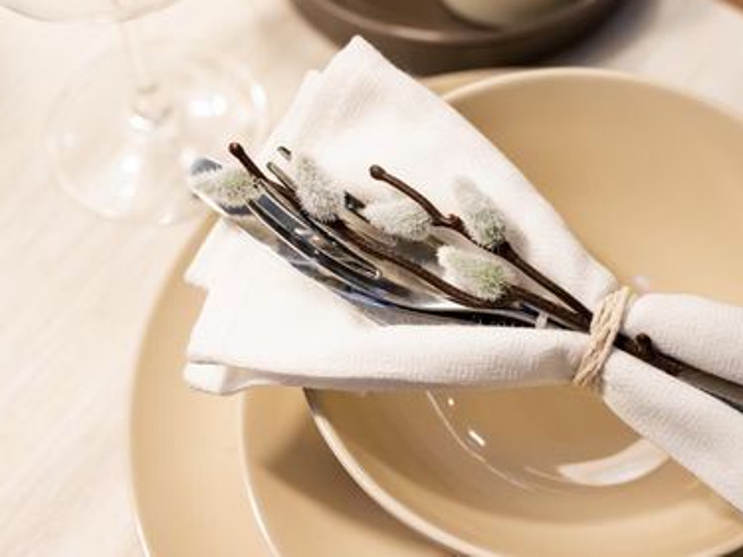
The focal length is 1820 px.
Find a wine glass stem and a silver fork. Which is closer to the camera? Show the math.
Wine glass stem: pixel (133, 46), depth ~ 59.6 cm
Silver fork: pixel (341, 262), depth ~ 48.0 cm
Comparison: 48.0 < 59.6
Answer: silver fork
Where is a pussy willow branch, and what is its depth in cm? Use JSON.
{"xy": [446, 286], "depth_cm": 47.1}
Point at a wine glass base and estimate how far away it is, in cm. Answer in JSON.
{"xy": [149, 145], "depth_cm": 62.0}
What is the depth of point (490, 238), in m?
0.48
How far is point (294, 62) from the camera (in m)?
0.62
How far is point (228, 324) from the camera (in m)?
0.48
